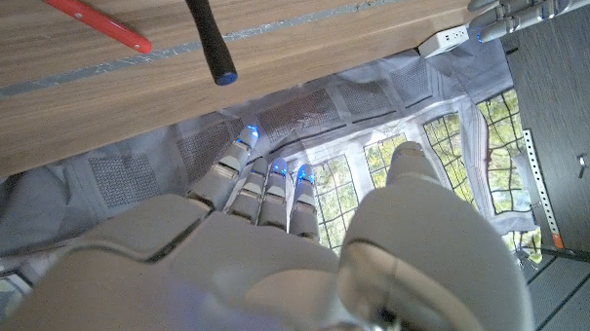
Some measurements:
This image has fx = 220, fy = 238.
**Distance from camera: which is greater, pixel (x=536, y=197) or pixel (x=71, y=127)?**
pixel (x=536, y=197)

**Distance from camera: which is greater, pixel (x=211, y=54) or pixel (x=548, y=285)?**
pixel (x=548, y=285)

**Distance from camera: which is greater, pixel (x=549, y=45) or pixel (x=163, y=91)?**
pixel (x=549, y=45)

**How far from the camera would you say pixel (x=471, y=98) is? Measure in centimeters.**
76.5

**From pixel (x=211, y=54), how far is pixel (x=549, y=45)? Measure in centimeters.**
217.3

